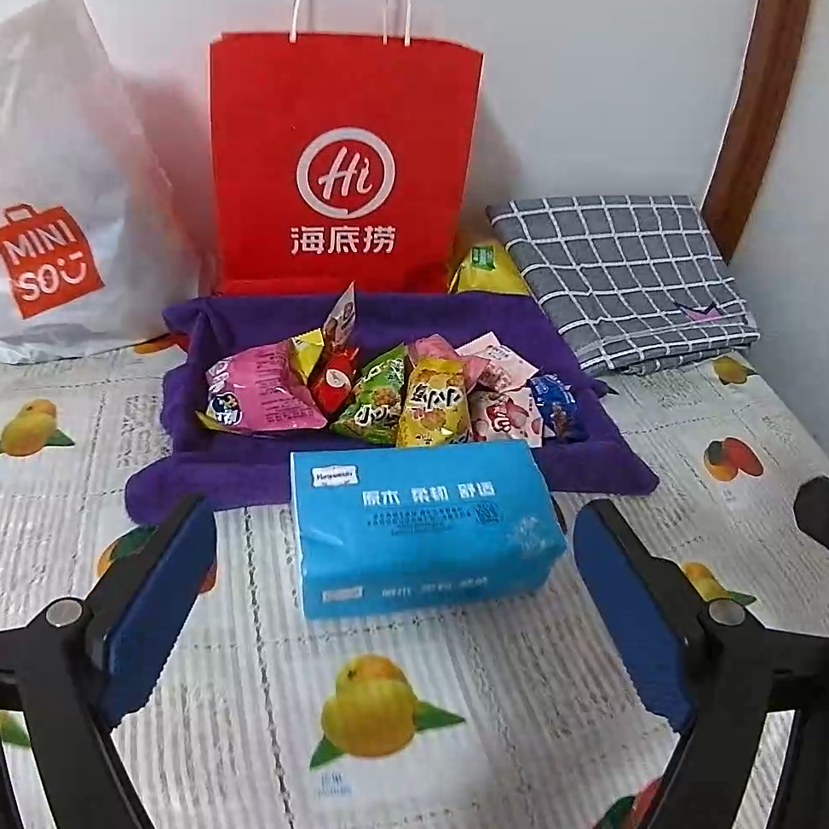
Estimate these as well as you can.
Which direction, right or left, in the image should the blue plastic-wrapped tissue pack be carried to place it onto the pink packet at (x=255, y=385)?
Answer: Left
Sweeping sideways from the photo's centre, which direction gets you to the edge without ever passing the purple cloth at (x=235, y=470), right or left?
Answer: Right
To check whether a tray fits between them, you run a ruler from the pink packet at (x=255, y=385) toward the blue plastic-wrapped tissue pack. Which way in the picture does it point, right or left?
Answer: Right
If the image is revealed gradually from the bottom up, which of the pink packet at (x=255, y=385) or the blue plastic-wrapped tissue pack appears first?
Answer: The blue plastic-wrapped tissue pack
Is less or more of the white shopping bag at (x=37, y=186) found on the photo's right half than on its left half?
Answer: Less
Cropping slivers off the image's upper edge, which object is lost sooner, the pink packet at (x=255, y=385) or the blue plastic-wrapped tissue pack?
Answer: The pink packet
